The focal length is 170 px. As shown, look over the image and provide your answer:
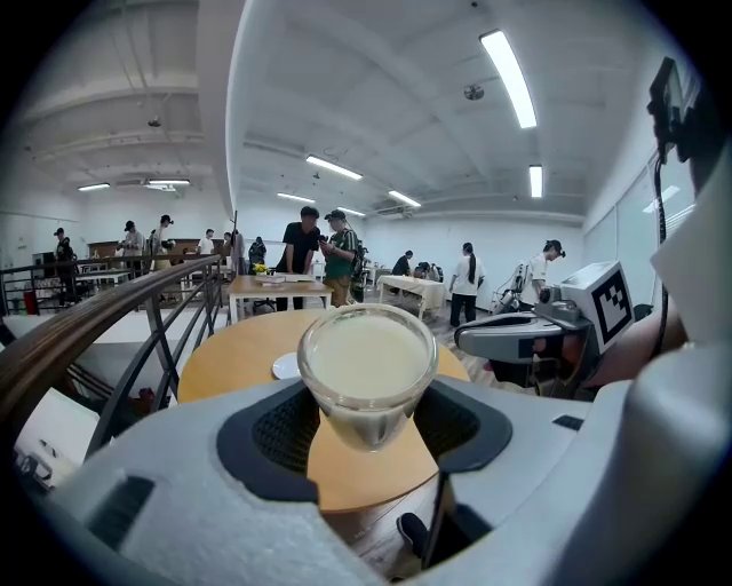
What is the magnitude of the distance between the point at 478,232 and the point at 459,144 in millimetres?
2654

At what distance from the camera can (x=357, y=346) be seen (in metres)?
0.072

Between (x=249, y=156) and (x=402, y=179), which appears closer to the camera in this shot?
(x=249, y=156)

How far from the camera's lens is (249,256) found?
2701 millimetres

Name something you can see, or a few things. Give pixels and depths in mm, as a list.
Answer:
- cup (367,374): 64 mm

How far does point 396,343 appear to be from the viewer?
2.88 inches

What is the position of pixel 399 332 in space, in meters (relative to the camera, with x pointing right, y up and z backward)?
(0.015, -0.019, -0.076)

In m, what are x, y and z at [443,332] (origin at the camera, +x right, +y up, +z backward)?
(1.355, -0.739, -2.862)

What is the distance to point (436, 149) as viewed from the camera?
3.021 metres

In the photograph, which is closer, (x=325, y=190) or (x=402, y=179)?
(x=402, y=179)

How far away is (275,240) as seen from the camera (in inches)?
227.64

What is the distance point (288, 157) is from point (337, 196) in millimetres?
2821

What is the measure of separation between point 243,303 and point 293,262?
2.950 feet

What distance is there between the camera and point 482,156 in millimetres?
2777

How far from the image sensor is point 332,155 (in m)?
3.587

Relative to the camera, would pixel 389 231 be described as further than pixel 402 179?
Yes

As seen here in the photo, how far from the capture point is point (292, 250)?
7.000 ft

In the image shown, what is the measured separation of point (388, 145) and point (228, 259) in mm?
3943
